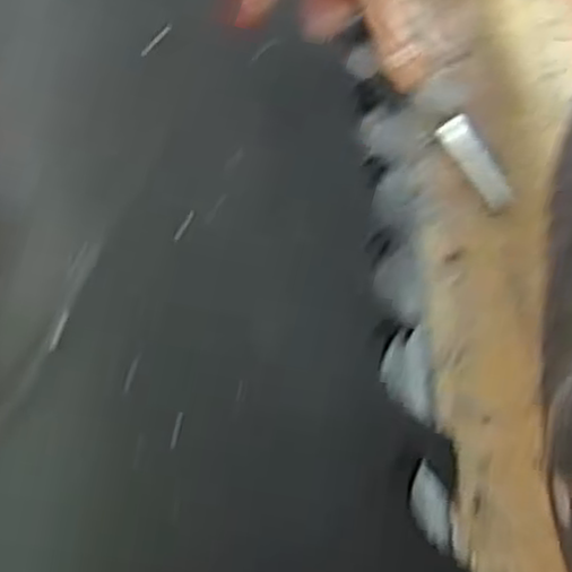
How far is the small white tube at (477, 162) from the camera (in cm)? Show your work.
Opposite edges: (445, 121), (508, 205)
True span: about 6.5 cm
Span in the image = sqrt((508 - 445)^2 + (205 - 121)^2) = 105 px
Focal length: about 820 px
Depth = focal length * true span / span in the image = 820 * 6.5 / 105 = 50.8 cm
